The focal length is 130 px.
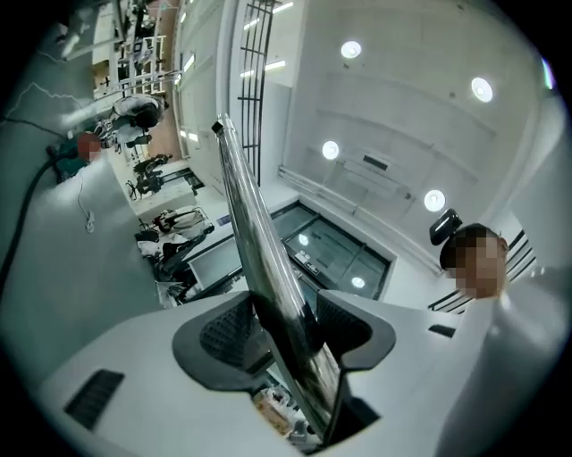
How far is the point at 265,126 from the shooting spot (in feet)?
11.795

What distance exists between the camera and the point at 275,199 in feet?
14.354

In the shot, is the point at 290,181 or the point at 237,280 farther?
the point at 290,181

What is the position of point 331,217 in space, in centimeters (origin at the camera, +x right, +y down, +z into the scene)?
(153.2, -29.1, 430.7)

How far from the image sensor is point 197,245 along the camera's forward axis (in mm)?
2648

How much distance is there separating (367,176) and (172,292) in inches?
217.25

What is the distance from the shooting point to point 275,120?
369.3cm

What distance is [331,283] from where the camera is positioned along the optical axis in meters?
2.741

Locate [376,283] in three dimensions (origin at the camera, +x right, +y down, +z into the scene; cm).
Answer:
(240.3, 150.0, 297.6)

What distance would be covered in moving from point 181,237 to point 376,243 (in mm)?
4944

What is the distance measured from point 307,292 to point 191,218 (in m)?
3.080

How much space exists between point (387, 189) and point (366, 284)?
2.699 m

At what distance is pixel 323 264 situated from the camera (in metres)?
3.269

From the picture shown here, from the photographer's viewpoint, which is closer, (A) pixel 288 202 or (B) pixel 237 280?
(B) pixel 237 280

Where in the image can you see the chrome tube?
(255, 241)

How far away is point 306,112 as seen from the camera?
394.8cm

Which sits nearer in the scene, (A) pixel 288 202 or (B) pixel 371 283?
(B) pixel 371 283

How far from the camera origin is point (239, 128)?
306.0 centimetres
